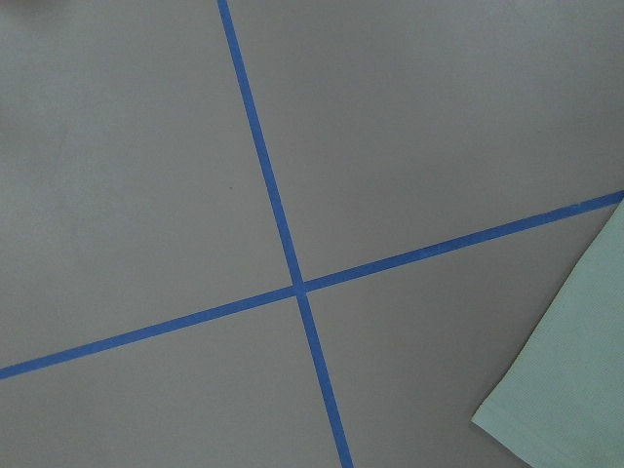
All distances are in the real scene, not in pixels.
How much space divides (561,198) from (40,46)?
55.2 centimetres

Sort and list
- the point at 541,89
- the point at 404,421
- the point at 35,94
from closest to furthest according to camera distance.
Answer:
the point at 404,421 → the point at 541,89 → the point at 35,94

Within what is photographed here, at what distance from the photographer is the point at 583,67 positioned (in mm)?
431

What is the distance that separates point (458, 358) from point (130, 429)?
1.002 ft

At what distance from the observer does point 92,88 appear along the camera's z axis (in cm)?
47.2

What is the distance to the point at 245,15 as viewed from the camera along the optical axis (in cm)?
47.0

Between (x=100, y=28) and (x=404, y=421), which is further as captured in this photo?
(x=100, y=28)

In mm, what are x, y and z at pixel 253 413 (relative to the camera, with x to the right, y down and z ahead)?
(-53, 160, 409)

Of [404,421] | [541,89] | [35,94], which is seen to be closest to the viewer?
[404,421]

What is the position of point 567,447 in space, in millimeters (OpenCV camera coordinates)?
(217, 178, 383)

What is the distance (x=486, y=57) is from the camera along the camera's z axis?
1.447 ft

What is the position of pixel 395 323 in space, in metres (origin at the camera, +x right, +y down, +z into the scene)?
(0.075, 0.078, 0.411)

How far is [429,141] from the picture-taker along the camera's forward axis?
0.43m

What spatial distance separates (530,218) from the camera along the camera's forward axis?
0.41 metres

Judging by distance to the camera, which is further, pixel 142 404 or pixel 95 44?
pixel 95 44

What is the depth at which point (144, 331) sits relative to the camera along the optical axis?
16.87 inches

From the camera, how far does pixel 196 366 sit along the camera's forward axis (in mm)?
420

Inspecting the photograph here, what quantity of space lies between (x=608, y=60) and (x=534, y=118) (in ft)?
0.30

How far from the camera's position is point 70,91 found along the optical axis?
0.47 m

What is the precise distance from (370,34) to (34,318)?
0.43 m

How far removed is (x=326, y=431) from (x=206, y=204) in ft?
0.78

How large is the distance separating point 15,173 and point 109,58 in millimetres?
154
